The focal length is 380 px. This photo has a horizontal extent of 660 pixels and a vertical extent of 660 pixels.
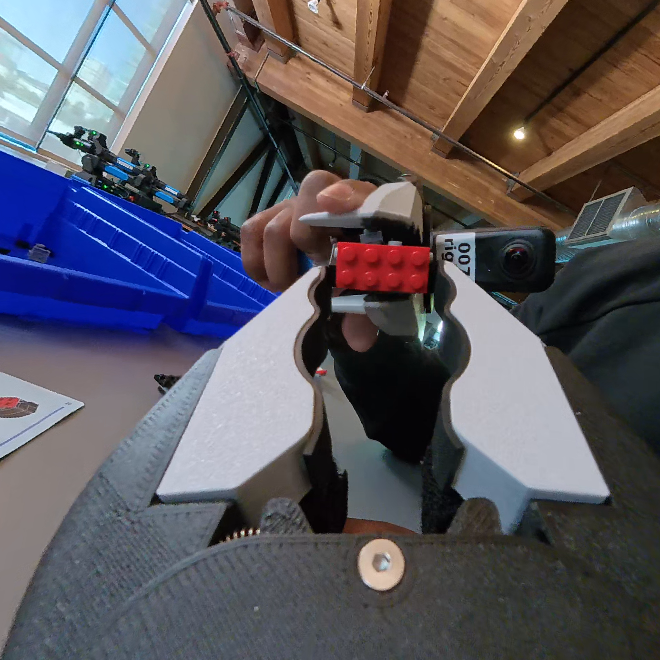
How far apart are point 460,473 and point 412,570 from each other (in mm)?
24

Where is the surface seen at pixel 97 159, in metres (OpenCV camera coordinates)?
(-1.198, -0.928, 2.191)

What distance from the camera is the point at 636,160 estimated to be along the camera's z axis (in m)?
3.26

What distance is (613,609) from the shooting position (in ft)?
0.14

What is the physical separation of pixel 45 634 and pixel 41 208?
2.174 feet

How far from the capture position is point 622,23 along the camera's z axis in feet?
7.33

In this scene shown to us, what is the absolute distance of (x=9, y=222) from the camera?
560mm

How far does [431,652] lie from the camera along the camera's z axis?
44 mm

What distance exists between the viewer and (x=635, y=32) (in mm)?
2233

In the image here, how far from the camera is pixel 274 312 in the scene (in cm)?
10.7

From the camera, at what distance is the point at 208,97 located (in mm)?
4867

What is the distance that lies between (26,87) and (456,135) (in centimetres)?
395.2

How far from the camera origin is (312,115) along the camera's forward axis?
4887mm

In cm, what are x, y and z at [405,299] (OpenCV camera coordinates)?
(3.2, -1.3, 14.7)

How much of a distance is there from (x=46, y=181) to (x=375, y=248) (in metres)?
0.61

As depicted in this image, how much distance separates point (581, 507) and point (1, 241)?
2.173 ft

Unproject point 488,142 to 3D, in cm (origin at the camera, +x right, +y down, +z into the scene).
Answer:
(201.9, -234.9, 437.6)
